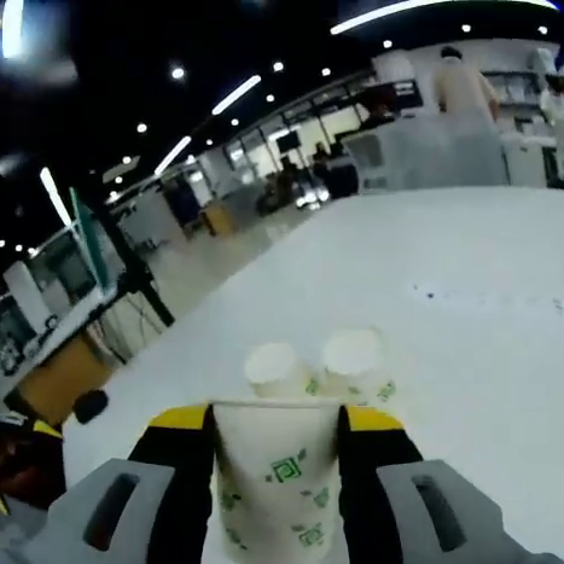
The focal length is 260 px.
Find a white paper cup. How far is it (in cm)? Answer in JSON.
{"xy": [278, 373], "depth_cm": 20.1}
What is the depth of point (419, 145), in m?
0.68
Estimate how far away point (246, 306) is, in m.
0.51
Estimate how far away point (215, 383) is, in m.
0.34
